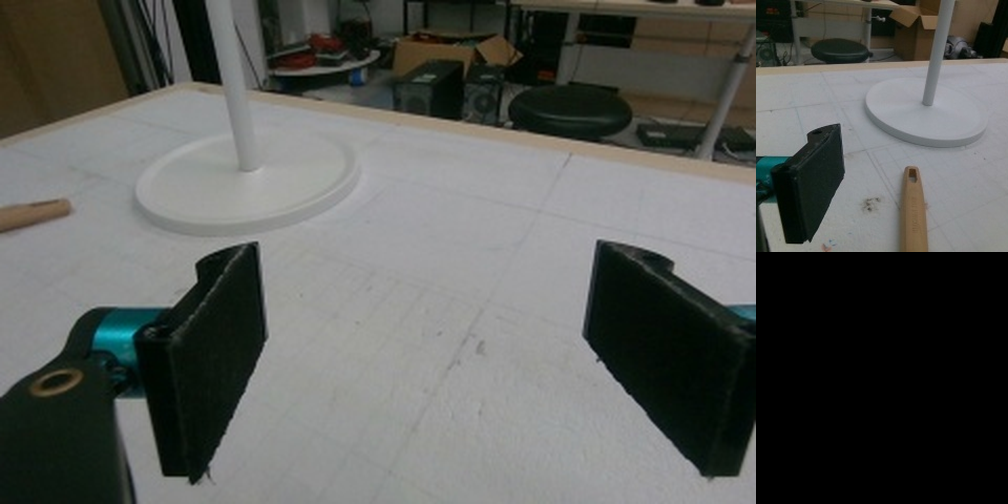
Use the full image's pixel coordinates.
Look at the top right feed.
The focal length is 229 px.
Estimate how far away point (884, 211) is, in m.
0.22
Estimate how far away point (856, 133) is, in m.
0.32
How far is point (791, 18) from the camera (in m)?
1.79
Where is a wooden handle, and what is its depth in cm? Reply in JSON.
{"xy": [912, 210], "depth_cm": 20.7}
